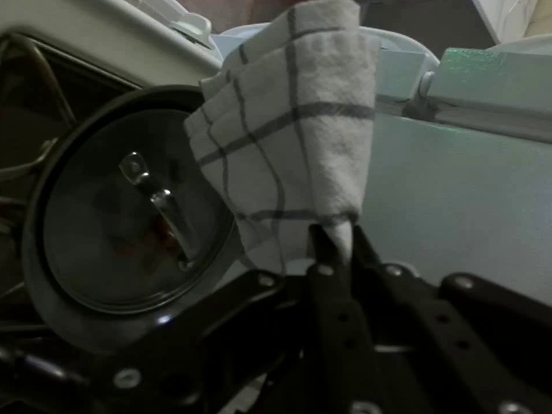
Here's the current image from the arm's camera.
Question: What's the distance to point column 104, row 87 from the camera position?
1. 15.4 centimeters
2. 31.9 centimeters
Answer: 2.

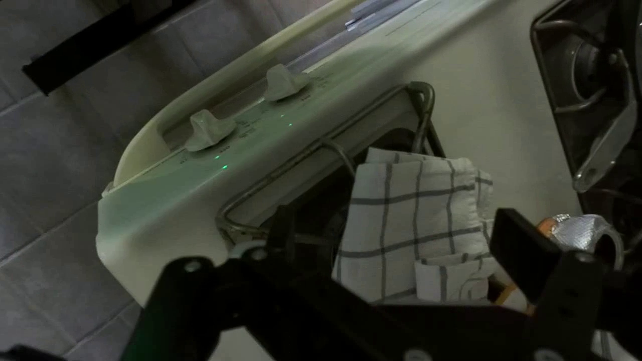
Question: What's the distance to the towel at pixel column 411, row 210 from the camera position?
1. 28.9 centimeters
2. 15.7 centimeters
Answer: 1.

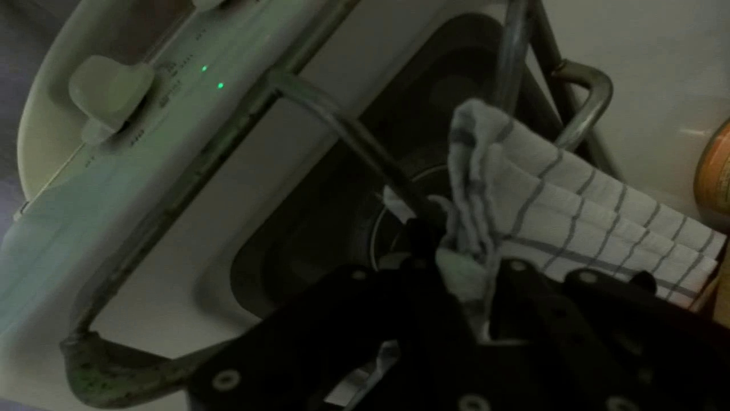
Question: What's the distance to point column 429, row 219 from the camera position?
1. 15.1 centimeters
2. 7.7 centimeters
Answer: 1.

